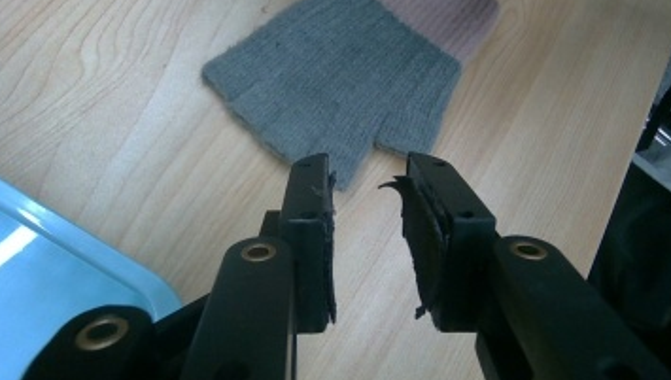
In camera coordinates, the spot at column 184, row 78 has a depth of 20.1 cm.
Relative to the camera, the spot at column 320, row 369 sits at a depth of 17.9 cm.
Of the spot at column 361, row 275 and the spot at column 456, row 70, nearest the camera position is the spot at column 361, row 275.
Looking through the camera, the spot at column 431, row 167 is about 9.9 cm away.
The z-distance from the camera to the spot at column 67, row 191 is 17.4 cm.
The camera depth at the spot at column 108, row 208 is 17.6 cm.
The distance from the spot at column 184, row 78 to the spot at column 431, row 167 is 14.9 cm.
